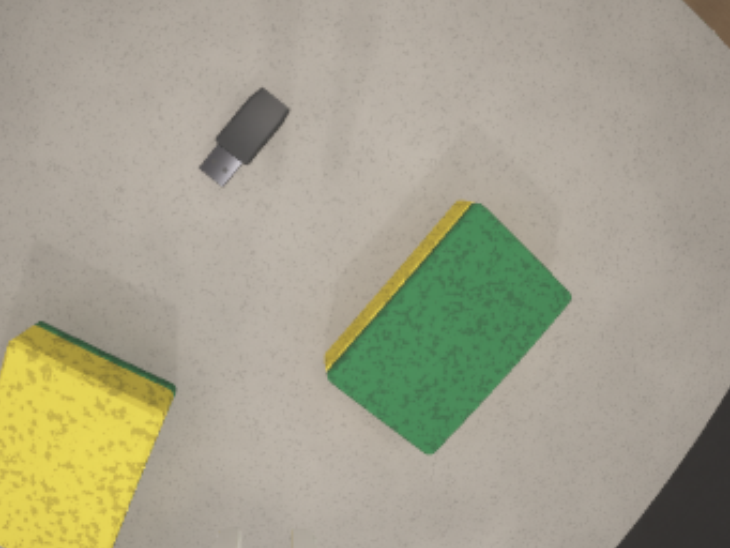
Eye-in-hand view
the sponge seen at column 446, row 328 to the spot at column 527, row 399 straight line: 69 millimeters
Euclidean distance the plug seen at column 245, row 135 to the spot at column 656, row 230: 185 millimeters
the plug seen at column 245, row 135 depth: 200 millimeters
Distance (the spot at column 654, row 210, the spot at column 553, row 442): 118 millimeters
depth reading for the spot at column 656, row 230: 237 millimeters
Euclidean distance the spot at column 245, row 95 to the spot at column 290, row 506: 178 millimeters
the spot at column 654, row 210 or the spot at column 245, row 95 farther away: The spot at column 654, row 210
